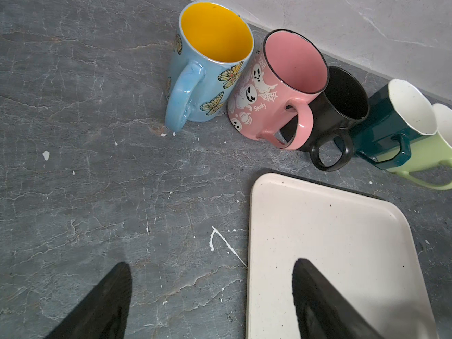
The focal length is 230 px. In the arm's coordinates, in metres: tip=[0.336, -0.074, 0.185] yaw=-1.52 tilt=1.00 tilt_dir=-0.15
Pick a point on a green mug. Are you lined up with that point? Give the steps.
Green mug: at (431, 153)
Going straight down, the gripper lands at: (163, 279)
Error right in the picture ≈ 0.367 m
Error up in the picture ≈ 0.150 m
Picture right, in the arm's axes = (cos(yaw), sin(yaw)) = (cos(-1.52), sin(-1.52)) = (0.051, -0.999)
Picture up, in the arm's axes = (-sin(yaw), cos(yaw)) = (0.999, 0.051)
Move = error right × picture right + error up × picture up = 0.367 × (0.051, -0.999) + 0.150 × (0.999, 0.051) = (0.169, -0.359) m
Goal = tip + move = (0.336, -0.074) + (0.169, -0.359) = (0.505, -0.433) m
Distance to move = √(0.169² + (-0.359)²) = 0.397 m
Lined up (within 0.02 m)? 0.397 ≥ 0.02, so no
